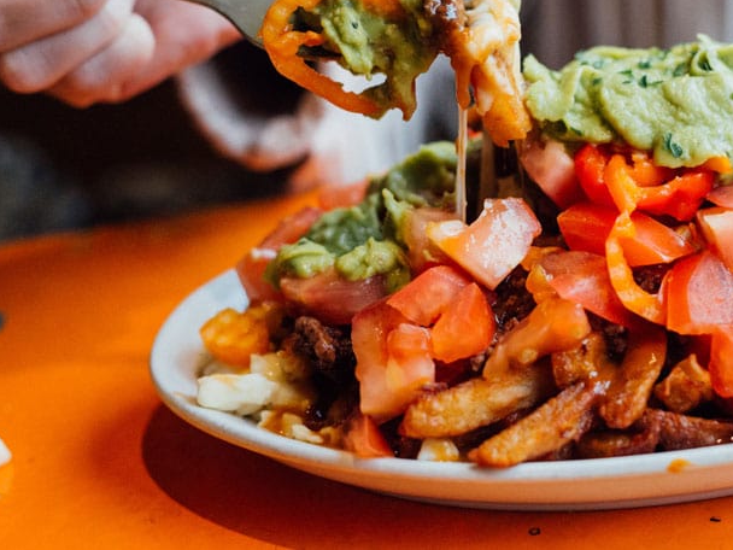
Operator: Determine whether the crispy fried potato at (475, 403) is narrower than 0.03 m. Reply YES or NO.
Robot: YES
